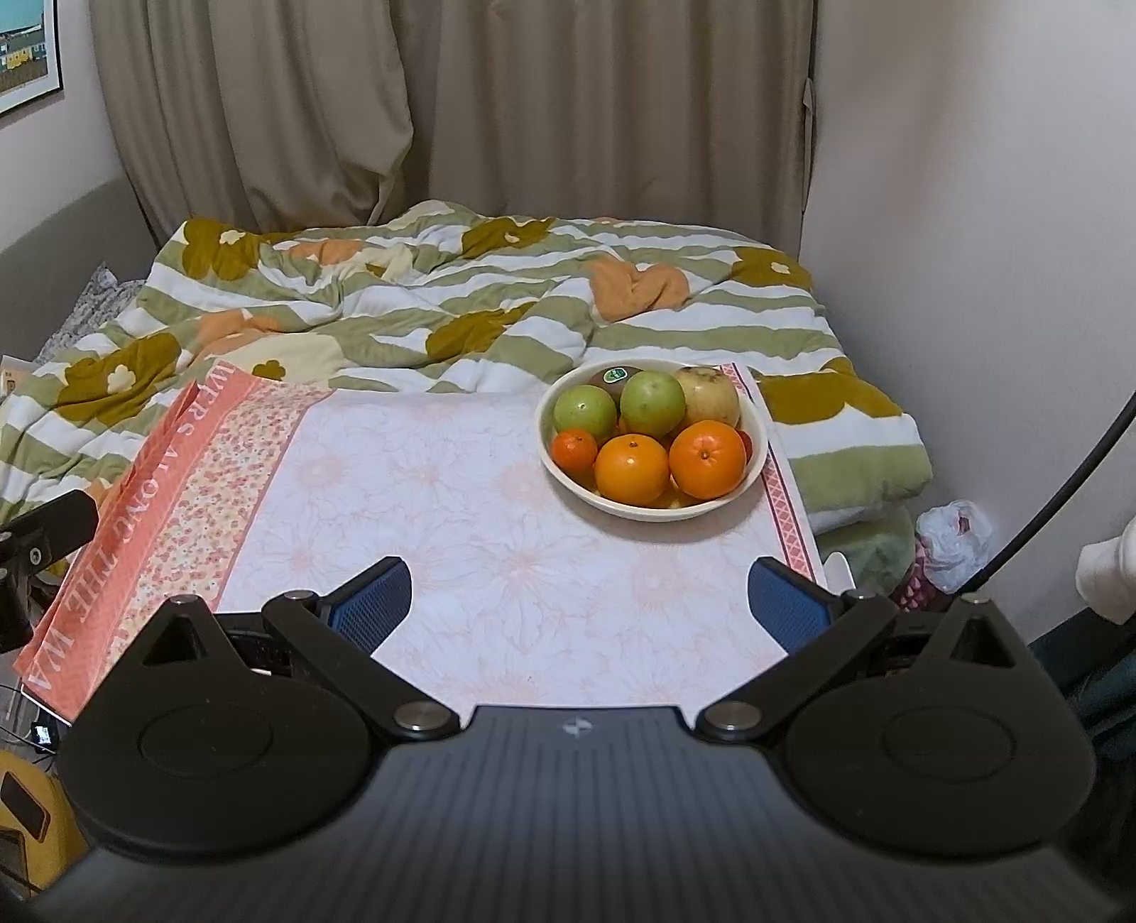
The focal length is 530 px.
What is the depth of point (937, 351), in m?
0.810
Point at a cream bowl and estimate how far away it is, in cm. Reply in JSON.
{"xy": [650, 505], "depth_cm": 41.1}
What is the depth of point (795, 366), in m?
0.868
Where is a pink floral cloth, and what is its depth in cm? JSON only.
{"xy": [454, 512], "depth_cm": 42.5}
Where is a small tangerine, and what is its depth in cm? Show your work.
Location: (574, 450)
Edge pixels: (558, 434), (592, 469)
Apparent span = sqrt((592 - 558)^2 + (469 - 434)^2) = 49 px
True span: about 3.8 cm
Depth = focal length * true span / apparent span = 530 * 3.8 / 49 = 41.1 cm
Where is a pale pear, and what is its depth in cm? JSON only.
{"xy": [707, 395], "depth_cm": 43.6}
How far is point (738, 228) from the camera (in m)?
1.524
